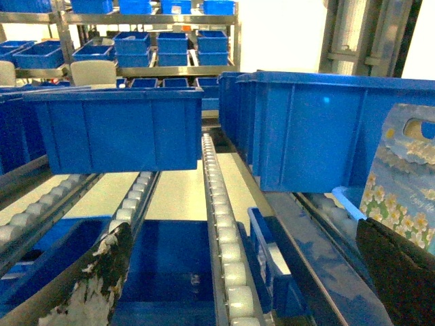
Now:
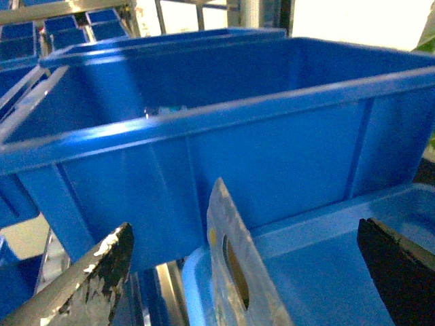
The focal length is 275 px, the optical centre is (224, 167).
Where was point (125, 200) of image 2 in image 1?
[312, 125]
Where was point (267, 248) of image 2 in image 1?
hidden
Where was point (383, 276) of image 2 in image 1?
on the gripper
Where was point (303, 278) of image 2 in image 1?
hidden
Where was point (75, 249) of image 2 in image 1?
[271, 152]
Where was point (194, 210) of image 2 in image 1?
[348, 147]
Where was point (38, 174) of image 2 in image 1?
[280, 91]
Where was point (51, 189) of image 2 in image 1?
[281, 103]
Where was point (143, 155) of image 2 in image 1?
[334, 96]
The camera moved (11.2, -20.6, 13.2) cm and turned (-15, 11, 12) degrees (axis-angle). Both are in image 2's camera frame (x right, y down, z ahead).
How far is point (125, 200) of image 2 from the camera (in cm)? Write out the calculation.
Match in image 1: (312, 125)
Lens distortion: small
Corrected for the turn = (312, 125) rotated by (15, -11, -12) degrees = (243, 37)
Disparity in y = 37 - 200 = -163 px
Pixels from centre = 37 - 167 = -130 px
Depth = (focal length · move down - pixels from centre · move ahead) / disparity = (275 · (-20.6) - (-130) · 13.2) / (-163) = (-5665 - (-1716)) / (-163) = -3949 / (-163) = 24.2 cm
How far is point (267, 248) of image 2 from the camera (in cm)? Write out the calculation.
Match in image 1: hidden, so can't triangulate
Depth ≈ 31.1 cm
